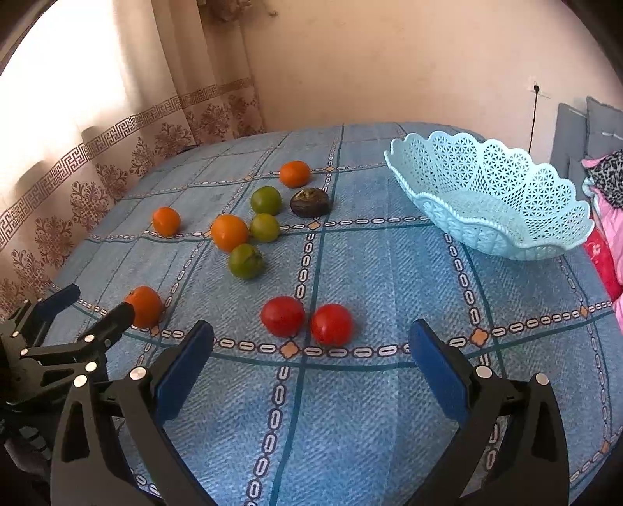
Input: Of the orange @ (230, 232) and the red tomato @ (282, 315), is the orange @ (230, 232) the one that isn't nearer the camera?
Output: yes
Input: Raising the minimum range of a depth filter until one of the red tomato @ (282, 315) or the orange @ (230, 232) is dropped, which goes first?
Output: the red tomato
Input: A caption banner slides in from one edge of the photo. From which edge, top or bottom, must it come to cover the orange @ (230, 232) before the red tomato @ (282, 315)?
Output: top
